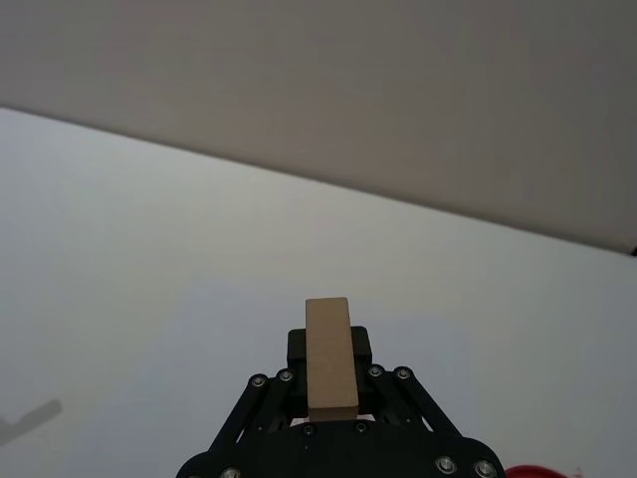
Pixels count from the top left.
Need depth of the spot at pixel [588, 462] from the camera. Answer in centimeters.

21.9cm

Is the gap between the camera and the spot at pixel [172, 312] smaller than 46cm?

yes

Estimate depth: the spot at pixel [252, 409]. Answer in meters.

0.139m

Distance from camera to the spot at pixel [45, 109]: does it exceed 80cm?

no

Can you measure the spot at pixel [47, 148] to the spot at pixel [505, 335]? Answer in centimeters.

51.7cm

